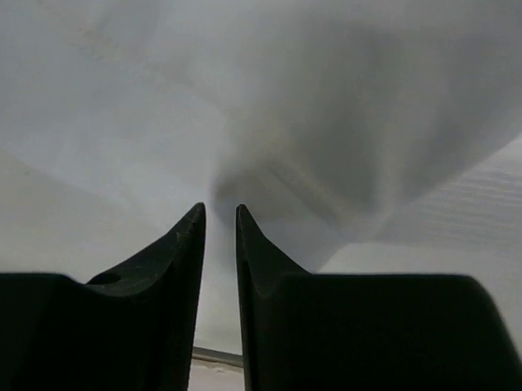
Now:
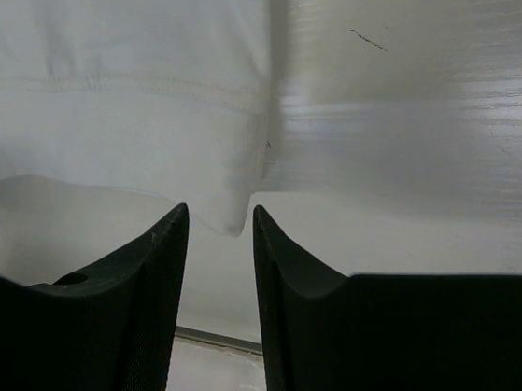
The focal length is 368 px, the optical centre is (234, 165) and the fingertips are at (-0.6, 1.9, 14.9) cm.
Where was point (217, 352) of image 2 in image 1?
[206, 368]
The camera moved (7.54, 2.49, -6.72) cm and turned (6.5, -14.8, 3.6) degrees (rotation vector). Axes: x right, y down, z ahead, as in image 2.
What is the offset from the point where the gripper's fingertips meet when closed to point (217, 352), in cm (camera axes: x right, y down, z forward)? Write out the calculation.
Match in image 1: (206, 368)
Lens distortion: small
Corrected for the turn = (206, 368) rotated by (-6.5, 14.8, -3.6) degrees = (319, 430)
Parallax in x = 319 - 217 = 102 px
Pixels from centre = 319 - 234 = 85 px
Depth = (focal length · move right - pixels from centre · move ahead) / parallax = (368 · 7.54 - 85 · (-6.72)) / 102 = (2774.72 - (-571.2)) / 102 = 3345.92 / 102 = 32.8 cm
Right of the camera ≈ -1.6 cm
Down from the camera ≈ 16.9 cm
From the fingertips = (right, down, depth) - fingertips = (-1.6, 16.9, 32.8) - (-0.6, 1.9, 14.9) = (-1.0, 15.0, 17.9) cm
Would the fingertips close on that exact spot? no
